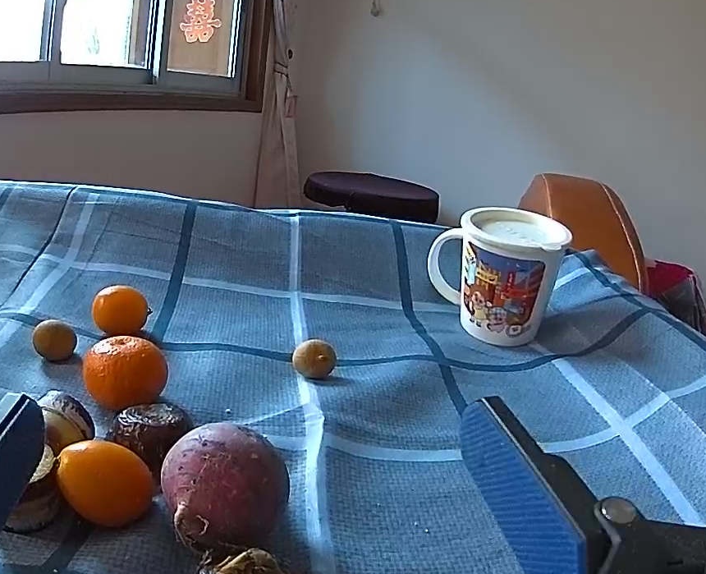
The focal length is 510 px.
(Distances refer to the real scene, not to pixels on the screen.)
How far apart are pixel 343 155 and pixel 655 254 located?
171.1cm

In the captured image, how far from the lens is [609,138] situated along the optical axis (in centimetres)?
212.0

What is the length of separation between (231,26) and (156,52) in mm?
570

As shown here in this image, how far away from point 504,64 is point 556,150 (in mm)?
476

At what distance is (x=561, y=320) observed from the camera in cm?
43.1

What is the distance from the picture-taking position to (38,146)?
4.124 ft

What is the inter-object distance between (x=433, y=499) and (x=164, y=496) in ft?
0.42

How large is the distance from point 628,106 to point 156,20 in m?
2.13

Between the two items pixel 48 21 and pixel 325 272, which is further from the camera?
pixel 48 21

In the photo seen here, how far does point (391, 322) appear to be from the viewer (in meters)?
0.43

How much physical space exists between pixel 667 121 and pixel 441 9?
4.085 feet

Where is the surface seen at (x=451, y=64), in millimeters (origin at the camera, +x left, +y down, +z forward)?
(-521, -1070, 2286)

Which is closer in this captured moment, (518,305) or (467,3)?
(518,305)

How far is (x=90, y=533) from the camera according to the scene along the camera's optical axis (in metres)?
0.17

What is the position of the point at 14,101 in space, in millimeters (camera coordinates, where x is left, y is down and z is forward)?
(942, -527, 1120)

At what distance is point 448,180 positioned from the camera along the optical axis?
8.069 feet

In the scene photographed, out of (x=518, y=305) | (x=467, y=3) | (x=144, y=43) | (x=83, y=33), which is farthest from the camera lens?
(x=467, y=3)

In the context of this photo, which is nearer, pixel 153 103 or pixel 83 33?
pixel 83 33

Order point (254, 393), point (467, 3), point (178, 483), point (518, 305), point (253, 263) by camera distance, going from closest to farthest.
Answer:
point (178, 483), point (254, 393), point (518, 305), point (253, 263), point (467, 3)

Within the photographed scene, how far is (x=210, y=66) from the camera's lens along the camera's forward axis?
211.2cm

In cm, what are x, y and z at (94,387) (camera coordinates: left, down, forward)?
(13.5, 5.6, 24.0)

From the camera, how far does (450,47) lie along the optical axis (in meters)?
2.26

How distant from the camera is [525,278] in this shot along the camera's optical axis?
1.266 ft
